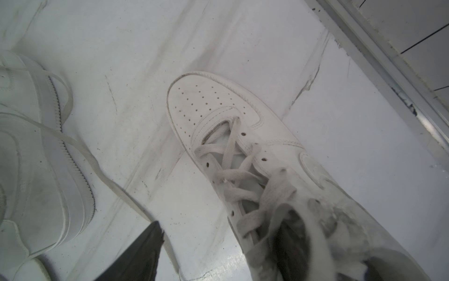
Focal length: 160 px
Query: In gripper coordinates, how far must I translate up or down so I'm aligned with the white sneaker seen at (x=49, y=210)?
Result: Down 0.075 m
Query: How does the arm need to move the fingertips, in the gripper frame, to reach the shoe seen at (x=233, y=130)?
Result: Right 0.011 m, then up 0.037 m, then forward 0.058 m
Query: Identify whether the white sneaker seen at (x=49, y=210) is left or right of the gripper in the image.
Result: Left
